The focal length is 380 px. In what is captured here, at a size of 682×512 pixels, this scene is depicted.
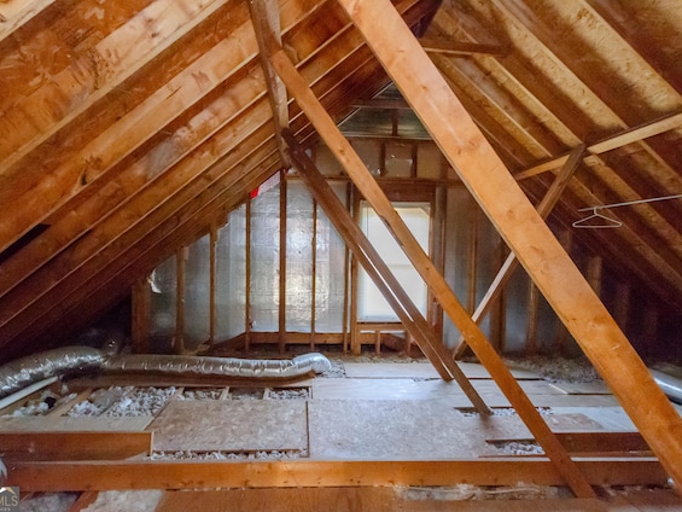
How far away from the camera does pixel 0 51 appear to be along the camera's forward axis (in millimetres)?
1150

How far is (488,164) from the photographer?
3.72 ft

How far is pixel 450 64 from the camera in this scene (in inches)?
144

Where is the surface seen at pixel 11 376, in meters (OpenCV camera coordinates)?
(-2.78, 1.01, 3.11)

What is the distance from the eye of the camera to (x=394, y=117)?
4954mm

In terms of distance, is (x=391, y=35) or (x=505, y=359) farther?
(x=505, y=359)

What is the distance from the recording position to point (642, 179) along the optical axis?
327cm

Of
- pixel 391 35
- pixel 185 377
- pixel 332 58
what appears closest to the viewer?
pixel 391 35

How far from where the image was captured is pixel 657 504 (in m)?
2.28

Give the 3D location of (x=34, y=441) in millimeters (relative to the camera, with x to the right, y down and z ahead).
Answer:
(-2049, 1238, 2469)

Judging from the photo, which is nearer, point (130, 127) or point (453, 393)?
point (130, 127)

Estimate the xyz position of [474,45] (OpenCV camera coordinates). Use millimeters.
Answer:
(1050, -1656, 3013)

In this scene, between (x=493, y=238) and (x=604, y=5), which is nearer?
(x=604, y=5)

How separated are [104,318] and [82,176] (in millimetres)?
3845

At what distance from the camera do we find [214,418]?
119 inches

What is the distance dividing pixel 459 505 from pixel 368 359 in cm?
269

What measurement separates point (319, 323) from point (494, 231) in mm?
2664

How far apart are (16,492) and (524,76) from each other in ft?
14.0

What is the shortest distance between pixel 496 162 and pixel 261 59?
155 cm

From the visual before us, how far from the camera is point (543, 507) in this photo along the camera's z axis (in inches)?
86.1

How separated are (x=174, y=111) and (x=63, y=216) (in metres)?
0.89

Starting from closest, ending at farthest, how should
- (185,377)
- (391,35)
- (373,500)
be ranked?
(391,35) < (373,500) < (185,377)

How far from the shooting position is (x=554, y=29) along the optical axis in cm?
261
